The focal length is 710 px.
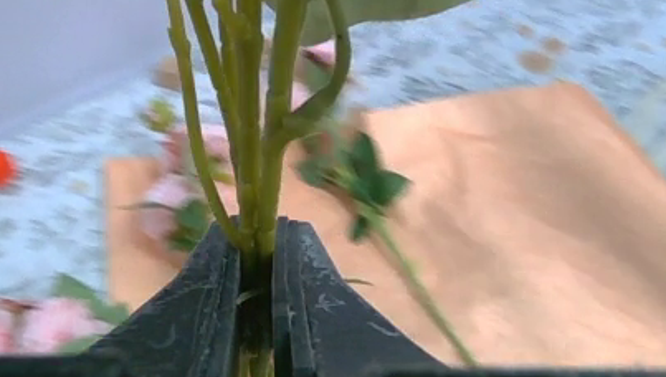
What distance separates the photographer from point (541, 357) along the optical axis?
1.912 feet

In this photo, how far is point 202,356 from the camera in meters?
0.078

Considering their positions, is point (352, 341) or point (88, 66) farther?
point (88, 66)

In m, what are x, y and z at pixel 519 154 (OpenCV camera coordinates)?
(0.174, -0.033, 0.683)

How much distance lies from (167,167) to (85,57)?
14.8 cm

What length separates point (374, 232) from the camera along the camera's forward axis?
642mm

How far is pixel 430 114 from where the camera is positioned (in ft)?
2.273

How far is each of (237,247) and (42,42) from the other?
1.979ft

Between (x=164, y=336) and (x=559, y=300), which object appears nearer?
(x=164, y=336)

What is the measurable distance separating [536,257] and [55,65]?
0.482m

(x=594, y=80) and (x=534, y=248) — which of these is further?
(x=594, y=80)

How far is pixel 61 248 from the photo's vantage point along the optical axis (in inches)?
23.95

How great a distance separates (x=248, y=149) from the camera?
0.113 meters

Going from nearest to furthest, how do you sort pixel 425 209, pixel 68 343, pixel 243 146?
1. pixel 243 146
2. pixel 68 343
3. pixel 425 209

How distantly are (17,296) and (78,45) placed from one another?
25.2cm

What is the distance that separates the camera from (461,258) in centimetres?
62.4

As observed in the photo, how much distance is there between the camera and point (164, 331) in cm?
8.5

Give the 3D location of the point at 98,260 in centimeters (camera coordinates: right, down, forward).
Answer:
(-20.3, 6.2, 60.4)

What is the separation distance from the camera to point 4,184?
64.3 centimetres

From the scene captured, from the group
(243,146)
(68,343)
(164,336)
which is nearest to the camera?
(164,336)

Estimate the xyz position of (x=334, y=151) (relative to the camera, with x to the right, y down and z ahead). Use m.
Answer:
(0.000, -0.035, 0.662)

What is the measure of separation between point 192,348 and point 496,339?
536 millimetres

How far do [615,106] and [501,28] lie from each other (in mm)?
158
